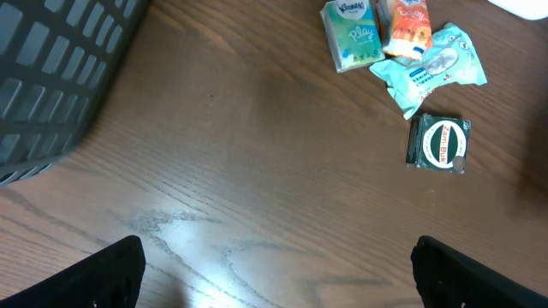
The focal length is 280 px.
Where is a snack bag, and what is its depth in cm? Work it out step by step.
Location: (404, 18)
Endpoints: (382, 30), (430, 27)
Span in pixels = √((430 - 382)² + (30 - 27)²) = 48 px
Real span ≈ 4.8 cm
Distance = focal length · real span / span in pixels = 280 · 4.8 / 48 = 28.0 cm
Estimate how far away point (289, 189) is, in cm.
32.6
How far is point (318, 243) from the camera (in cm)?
33.3
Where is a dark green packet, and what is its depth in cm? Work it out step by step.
Location: (438, 133)
Endpoints: (410, 139), (466, 147)
Span in pixels = √((466 - 410)² + (147 - 139)²) = 57 px
Real span ≈ 6.5 cm
Distance = focal length · real span / span in pixels = 280 · 6.5 / 57 = 31.9 cm
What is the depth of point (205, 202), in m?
0.315
